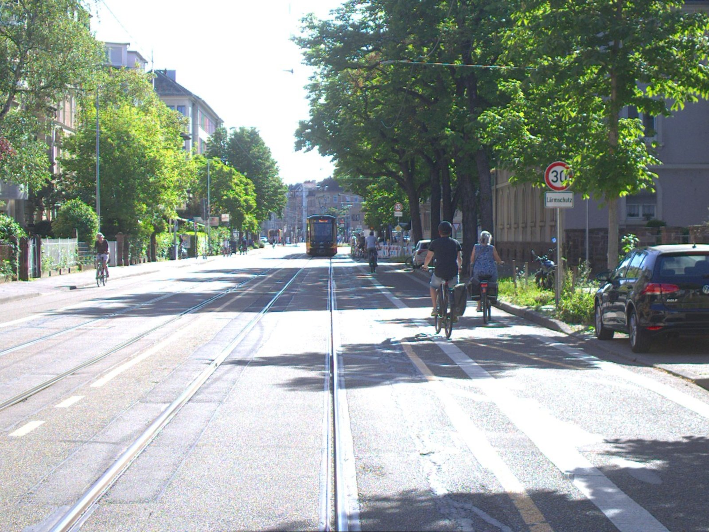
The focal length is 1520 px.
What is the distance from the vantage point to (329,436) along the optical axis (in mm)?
11249

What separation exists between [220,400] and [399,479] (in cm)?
459

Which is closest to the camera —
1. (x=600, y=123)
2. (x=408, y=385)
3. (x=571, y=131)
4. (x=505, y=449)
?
(x=505, y=449)

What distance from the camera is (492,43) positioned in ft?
154

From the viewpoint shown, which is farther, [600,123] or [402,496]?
[600,123]

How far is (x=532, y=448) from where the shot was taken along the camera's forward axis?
1064 centimetres

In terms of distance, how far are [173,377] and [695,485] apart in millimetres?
7795

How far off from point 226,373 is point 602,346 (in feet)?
23.1

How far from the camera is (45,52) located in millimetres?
60414

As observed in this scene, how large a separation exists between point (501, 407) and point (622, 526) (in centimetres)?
531

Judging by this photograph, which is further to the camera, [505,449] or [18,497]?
[505,449]

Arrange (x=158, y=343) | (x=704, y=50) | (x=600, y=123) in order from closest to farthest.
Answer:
1. (x=158, y=343)
2. (x=704, y=50)
3. (x=600, y=123)

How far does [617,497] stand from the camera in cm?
866

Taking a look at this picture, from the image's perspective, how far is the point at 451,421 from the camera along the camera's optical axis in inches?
480

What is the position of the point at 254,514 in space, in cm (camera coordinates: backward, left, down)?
(-806, 53, 131)

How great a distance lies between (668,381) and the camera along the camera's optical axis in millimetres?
15958

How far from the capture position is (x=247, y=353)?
1937 centimetres

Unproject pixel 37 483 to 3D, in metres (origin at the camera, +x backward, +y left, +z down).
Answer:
(-9.01, 1.88, 1.28)

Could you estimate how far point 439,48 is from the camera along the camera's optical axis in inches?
2032

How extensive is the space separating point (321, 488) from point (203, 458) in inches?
55.4

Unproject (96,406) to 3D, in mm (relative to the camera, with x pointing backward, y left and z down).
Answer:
(-13214, 2248, 1215)

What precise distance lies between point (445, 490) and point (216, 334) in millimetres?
14190

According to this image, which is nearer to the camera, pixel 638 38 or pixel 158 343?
pixel 158 343
